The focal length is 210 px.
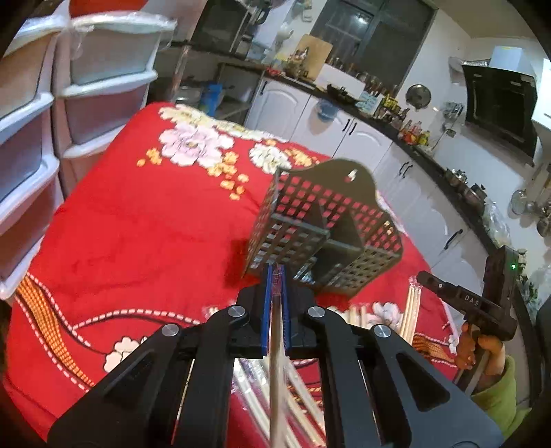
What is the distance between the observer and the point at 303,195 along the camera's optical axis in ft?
0.858

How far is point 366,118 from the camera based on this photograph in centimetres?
152.8

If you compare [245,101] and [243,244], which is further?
[245,101]

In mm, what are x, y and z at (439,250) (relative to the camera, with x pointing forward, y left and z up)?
(794, -797, -148)

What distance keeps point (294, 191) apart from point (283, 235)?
0.232 ft

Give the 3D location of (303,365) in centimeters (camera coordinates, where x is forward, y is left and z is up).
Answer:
(19.3, -3.1, -15.9)

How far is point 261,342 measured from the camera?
0.213 feet

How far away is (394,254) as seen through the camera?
0.231 meters

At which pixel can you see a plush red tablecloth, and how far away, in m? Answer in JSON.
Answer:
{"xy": [145, 227], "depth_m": 0.239}

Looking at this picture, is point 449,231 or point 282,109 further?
point 282,109

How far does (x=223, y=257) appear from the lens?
26.0cm

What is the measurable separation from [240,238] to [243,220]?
1.57 inches

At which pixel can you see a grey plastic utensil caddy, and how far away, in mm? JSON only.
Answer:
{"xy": [320, 238], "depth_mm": 209}

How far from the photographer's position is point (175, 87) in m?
0.546

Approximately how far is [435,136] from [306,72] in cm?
152.3

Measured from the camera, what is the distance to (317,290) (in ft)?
0.919

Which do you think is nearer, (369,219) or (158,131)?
(369,219)

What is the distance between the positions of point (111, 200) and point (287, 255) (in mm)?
259

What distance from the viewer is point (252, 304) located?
8.2 centimetres
